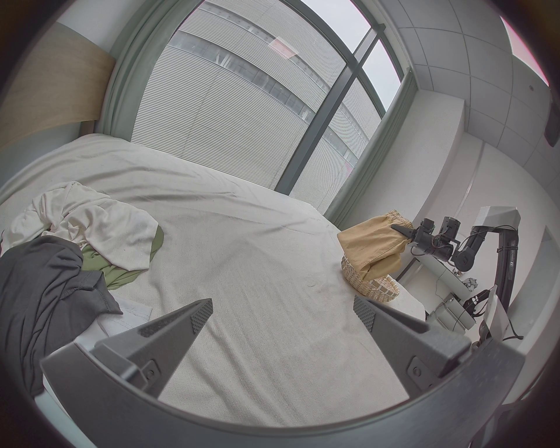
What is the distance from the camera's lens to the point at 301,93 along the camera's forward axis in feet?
3.51

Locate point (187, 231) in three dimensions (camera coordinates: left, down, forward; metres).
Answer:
(0.228, 0.019, 0.343)

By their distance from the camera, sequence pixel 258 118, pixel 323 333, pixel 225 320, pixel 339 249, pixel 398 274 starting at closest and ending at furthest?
pixel 225 320, pixel 323 333, pixel 339 249, pixel 258 118, pixel 398 274

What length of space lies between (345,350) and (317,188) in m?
1.56

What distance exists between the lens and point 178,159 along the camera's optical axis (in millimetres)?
786

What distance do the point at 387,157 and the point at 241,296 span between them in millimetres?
2330

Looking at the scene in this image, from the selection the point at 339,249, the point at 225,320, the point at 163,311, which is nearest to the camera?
the point at 163,311

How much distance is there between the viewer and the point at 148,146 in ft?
2.48

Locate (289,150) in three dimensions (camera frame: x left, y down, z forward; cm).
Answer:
(-9.9, -70.1, 134.9)

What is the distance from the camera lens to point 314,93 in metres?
1.11

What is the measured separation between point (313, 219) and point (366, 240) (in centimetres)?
64.2

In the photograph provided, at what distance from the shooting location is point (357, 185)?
1.74m

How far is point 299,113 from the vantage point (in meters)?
1.18

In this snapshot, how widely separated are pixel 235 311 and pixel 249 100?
51.39 inches

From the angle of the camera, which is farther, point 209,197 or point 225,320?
point 209,197

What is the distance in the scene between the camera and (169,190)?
436mm

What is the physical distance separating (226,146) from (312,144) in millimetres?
754

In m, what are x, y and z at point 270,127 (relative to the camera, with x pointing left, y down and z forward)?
(0.074, -0.811, 1.138)

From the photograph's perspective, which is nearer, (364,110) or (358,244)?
(358,244)

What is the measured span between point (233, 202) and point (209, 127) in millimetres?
741

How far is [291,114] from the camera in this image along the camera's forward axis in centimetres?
115.2

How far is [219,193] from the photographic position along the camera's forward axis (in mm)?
643

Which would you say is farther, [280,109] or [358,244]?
[280,109]
